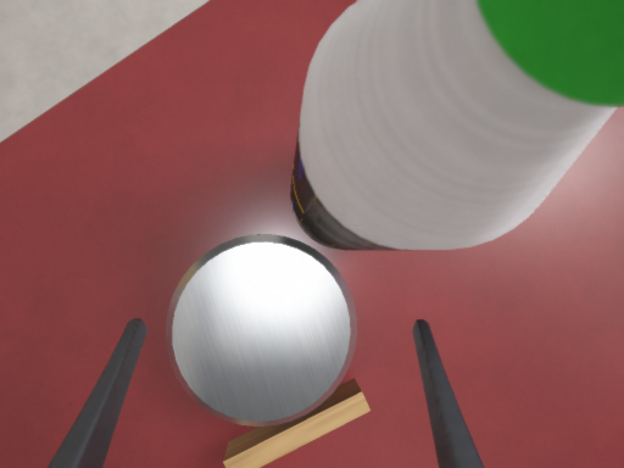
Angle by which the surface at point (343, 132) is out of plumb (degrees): 26°
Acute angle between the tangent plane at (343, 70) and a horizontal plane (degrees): 64°
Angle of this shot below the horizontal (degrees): 85°
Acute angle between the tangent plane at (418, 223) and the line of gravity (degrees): 26°
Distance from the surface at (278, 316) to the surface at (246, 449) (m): 0.07 m
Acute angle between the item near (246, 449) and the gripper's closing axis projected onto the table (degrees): 25°
